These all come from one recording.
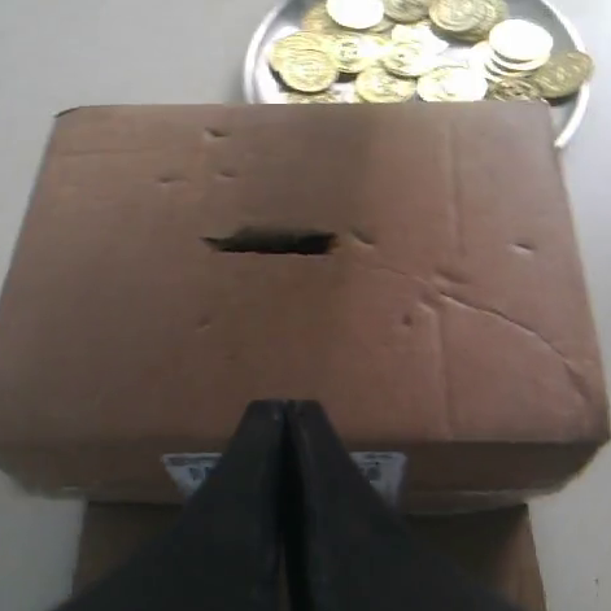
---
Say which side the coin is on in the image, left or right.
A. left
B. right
B
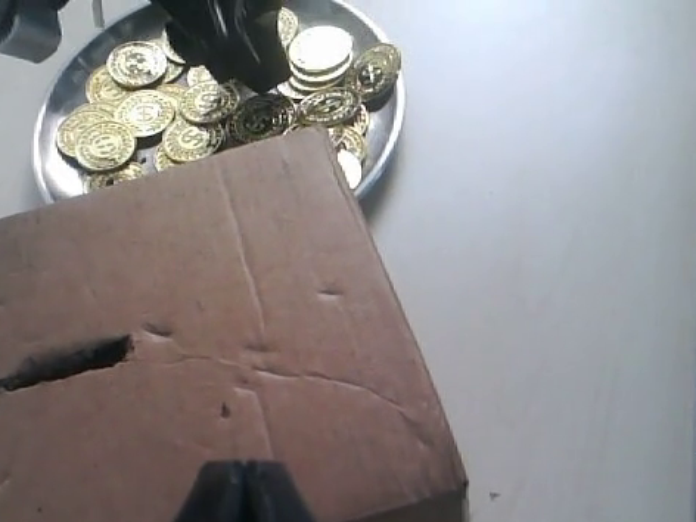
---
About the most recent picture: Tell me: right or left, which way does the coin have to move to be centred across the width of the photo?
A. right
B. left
A
